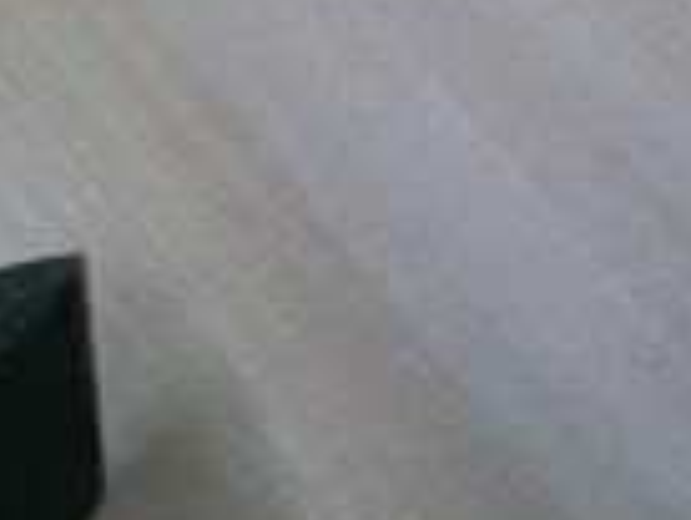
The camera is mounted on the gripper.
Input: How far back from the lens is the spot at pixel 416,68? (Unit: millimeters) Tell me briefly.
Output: It's about 119mm away.
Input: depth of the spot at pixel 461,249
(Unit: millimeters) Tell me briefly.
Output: The depth is 109mm.
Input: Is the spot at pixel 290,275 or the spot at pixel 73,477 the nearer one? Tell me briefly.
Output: The spot at pixel 73,477 is nearer the lens.
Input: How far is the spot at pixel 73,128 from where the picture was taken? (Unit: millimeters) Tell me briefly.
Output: Roughly 121mm.
